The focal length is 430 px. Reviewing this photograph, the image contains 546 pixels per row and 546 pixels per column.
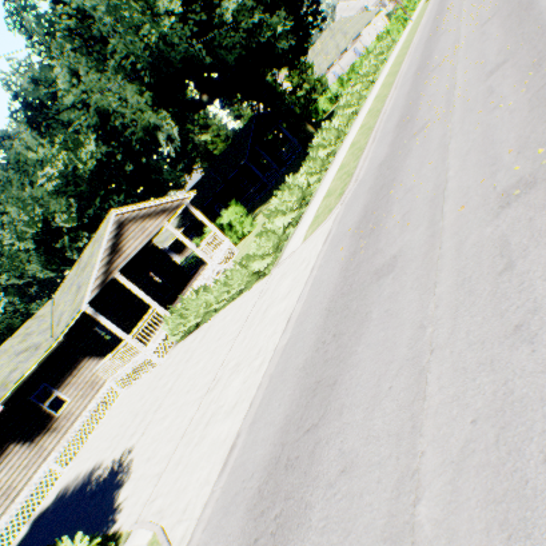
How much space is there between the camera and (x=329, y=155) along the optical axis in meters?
24.7

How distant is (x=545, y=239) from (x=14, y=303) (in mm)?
77042

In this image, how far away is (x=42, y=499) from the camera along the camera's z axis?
1976cm

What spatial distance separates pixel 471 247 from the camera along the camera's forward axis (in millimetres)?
6975

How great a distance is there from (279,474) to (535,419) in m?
4.05

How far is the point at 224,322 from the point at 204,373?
3.31 metres

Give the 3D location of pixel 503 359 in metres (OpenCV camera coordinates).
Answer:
(2.68, 1.01, 4.72)

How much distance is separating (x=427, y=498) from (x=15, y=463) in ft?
71.0

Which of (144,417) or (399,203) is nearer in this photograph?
(399,203)

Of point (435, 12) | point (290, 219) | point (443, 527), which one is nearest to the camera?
point (443, 527)

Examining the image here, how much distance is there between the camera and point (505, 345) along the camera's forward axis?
486 centimetres

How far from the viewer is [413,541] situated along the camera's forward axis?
12.9 ft

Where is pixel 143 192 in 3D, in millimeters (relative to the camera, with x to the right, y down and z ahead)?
(-16531, -10074, 57647)

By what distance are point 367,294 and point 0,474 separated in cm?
1969

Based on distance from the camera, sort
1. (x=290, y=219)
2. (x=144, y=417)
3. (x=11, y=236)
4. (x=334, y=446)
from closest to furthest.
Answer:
(x=334, y=446) < (x=144, y=417) < (x=290, y=219) < (x=11, y=236)

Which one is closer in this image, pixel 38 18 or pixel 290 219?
pixel 290 219

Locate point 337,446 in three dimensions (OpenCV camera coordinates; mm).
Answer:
(940, 2526, 5942)

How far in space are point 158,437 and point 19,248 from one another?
4644cm

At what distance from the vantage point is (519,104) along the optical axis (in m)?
9.65

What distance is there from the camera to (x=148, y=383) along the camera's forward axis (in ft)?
67.5

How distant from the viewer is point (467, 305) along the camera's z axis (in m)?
5.96

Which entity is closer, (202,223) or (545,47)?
(545,47)

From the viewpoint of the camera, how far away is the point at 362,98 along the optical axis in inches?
1233
